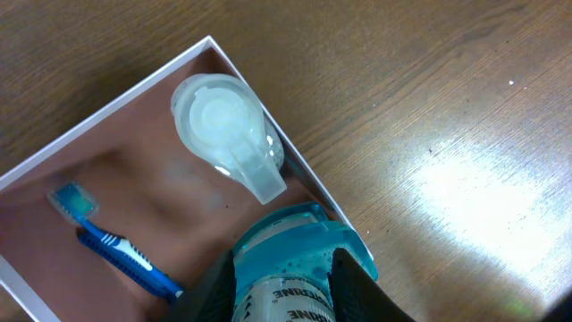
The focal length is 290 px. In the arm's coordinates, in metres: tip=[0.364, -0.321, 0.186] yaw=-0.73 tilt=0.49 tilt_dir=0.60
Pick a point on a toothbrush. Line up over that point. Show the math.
Toothbrush: pixel (70, 199)
Where the gripper would land: (283, 264)
Offset right in the picture ≈ -0.166 m
Offset up in the picture ≈ 0.001 m
Picture right, in the arm's axes = (cos(yaw), sin(yaw)) = (cos(-0.73), sin(-0.73)) = (0.745, -0.667)
Picture up, in the arm's axes = (-sin(yaw), cos(yaw)) = (0.667, 0.745)
Move = offset right × picture right + offset up × picture up = -0.166 × (0.745, -0.667) + 0.001 × (0.667, 0.745) = (-0.123, 0.111) m
New position = tip + move = (0.364, -0.321) + (-0.123, 0.111) = (0.241, -0.210) m
Distance to move = √((-0.123)² + 0.111²) = 0.166 m
Already lined up (within 0.02 m)? 0.166 ≥ 0.02, so no
